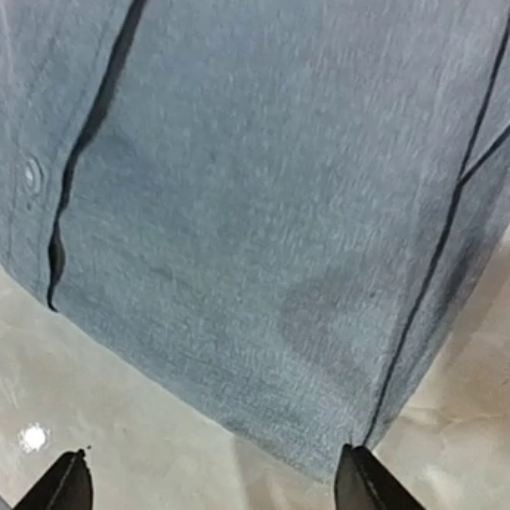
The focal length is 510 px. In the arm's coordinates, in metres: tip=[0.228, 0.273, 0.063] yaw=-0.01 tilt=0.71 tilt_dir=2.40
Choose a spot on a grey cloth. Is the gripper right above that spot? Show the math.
Grey cloth: pixel (302, 166)
Spot straight below the gripper: (303, 406)
Offset right in the image: about 0.004 m
Offset up in the image: about 0.066 m
Image right, in the arm's axes = (cos(yaw), sin(yaw)) = (cos(-0.01), sin(-0.01)) = (1.000, -0.010)
Image up, in the arm's axes = (-sin(yaw), cos(yaw)) = (0.010, 1.000)
Move = offset right * image right + offset up * image up = 0.004 * (1.000, -0.010) + 0.066 * (0.010, 1.000) = (0.005, 0.066) m
Goal = tip + move = (0.228, 0.273) + (0.005, 0.066) = (0.233, 0.339) m
Distance to move = sqrt(0.005^2 + 0.066^2) = 0.066 m
Lined up (within 0.02 m)? 0.066 >= 0.02, so no
